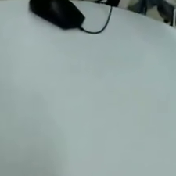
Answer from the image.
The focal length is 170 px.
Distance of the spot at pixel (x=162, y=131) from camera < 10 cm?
Nope
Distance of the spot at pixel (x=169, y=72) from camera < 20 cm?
Nope
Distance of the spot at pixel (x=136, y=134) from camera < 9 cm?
Nope
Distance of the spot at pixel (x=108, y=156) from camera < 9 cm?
Nope
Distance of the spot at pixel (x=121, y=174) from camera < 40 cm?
Yep
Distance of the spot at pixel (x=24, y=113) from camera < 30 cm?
Yep
